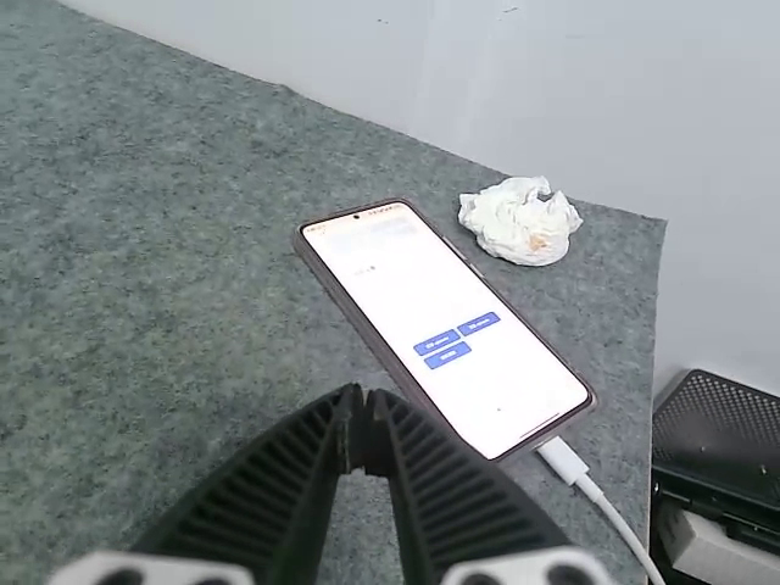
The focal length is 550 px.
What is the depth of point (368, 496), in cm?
20.4
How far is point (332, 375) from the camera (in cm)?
23.5
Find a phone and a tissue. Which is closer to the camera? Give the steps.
Phone: at (453, 344), depth ≈ 25.2 cm
Tissue: at (521, 228), depth ≈ 31.6 cm
Compare the depths: 25.2 < 31.6
Closer: phone
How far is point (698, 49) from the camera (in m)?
0.37
